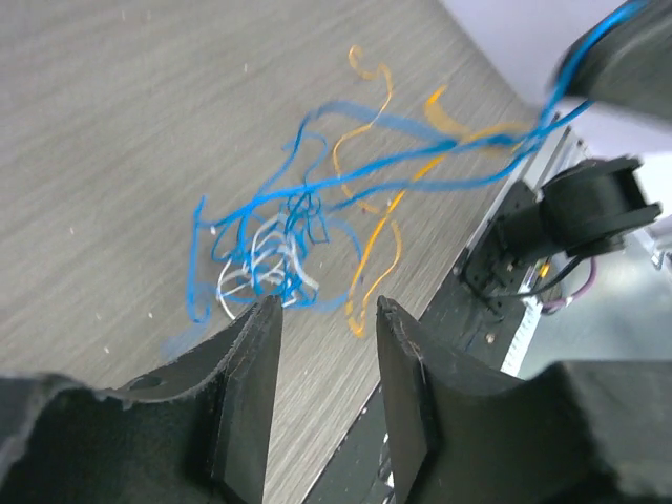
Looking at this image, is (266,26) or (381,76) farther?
(381,76)

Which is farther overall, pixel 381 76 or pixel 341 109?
pixel 381 76

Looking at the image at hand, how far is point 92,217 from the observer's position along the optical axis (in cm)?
28.7

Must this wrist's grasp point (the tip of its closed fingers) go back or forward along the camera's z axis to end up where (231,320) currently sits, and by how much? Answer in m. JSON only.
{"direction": "forward", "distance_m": 0.163}

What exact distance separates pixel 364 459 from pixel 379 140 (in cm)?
31.3

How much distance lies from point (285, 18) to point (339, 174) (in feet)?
0.61

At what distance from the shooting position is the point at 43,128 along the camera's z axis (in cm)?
29.0

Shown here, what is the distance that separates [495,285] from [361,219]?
0.17 metres

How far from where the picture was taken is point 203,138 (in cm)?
34.8

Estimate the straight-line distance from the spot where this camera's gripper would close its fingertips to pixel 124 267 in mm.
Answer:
201

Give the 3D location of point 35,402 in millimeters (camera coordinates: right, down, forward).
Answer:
(-24, 12, 32)

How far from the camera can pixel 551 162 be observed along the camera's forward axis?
0.61m

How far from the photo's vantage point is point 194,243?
0.32 meters

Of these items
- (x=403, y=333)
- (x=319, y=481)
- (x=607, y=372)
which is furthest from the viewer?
(x=319, y=481)

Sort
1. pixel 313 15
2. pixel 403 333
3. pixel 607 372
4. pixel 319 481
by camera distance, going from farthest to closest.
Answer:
1. pixel 313 15
2. pixel 319 481
3. pixel 403 333
4. pixel 607 372

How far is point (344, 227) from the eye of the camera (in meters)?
0.39

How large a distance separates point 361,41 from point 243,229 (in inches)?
11.63

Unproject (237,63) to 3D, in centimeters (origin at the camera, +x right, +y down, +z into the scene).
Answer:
(-9.4, -18.1, 38.9)

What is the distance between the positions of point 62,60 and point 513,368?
0.50m

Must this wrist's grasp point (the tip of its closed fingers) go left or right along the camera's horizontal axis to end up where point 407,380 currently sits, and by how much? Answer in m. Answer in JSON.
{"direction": "right", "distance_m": 0.018}

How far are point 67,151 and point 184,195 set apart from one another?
0.08 metres

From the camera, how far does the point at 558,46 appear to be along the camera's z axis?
0.60 metres

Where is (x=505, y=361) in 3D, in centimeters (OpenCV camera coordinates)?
(17.9, 11.4, 43.4)

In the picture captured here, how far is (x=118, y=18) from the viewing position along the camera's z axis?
344 mm

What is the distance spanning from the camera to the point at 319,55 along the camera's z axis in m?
0.45

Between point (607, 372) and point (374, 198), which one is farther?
point (374, 198)

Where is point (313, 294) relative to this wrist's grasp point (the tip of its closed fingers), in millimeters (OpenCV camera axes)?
(-17, 16, 203)
